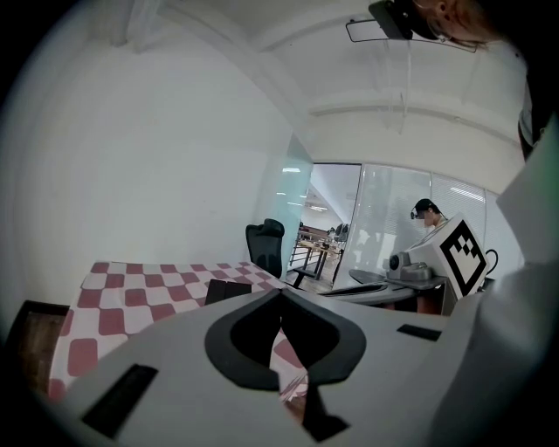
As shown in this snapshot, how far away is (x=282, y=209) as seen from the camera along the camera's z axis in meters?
1.93

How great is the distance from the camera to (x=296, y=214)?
2256mm

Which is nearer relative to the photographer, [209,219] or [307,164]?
[209,219]

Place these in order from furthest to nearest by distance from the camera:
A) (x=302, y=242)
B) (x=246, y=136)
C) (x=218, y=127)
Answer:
(x=302, y=242)
(x=246, y=136)
(x=218, y=127)

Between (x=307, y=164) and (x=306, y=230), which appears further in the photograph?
(x=306, y=230)

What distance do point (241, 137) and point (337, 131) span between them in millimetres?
1966

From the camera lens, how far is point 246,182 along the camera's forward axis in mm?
1350

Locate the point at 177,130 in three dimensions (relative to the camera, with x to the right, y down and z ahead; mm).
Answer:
(-760, -702, 709)

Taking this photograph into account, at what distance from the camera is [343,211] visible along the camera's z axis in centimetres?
222.9

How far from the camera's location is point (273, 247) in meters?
1.36

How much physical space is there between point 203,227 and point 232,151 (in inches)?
30.18

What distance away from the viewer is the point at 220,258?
1.28 meters

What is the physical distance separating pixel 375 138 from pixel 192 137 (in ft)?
8.51

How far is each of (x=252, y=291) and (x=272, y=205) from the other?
1.36m

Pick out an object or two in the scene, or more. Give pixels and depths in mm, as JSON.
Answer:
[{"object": "telephone", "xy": [228, 290], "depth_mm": 317}]

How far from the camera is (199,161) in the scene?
0.92 metres

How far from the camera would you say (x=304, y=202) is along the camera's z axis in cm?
235.7

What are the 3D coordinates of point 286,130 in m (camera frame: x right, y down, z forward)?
(0.100, -1.318, 1.615)
